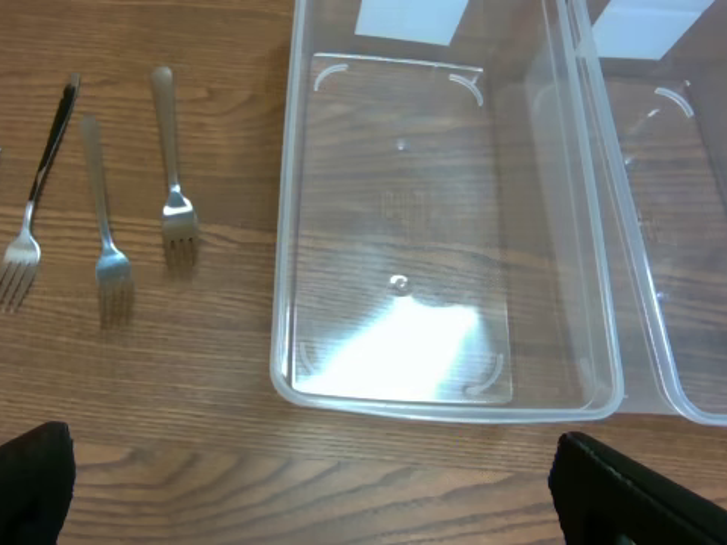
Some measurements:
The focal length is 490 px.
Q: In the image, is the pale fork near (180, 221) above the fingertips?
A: Yes
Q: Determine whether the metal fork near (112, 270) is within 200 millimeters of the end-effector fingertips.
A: No
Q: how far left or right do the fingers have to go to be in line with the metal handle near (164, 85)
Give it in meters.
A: 0.125 meters left
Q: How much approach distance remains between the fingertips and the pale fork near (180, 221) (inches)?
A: 10.6 inches
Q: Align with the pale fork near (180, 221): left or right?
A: Left
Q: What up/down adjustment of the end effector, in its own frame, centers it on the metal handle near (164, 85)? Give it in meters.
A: 0.034 meters up
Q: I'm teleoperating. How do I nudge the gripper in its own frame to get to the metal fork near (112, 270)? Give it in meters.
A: 0.144 meters left, 0.079 meters down, 0.244 meters forward
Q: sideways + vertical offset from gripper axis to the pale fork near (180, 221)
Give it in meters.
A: 0.098 meters left, 0.052 meters down
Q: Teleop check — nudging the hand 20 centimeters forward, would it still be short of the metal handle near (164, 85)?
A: Yes
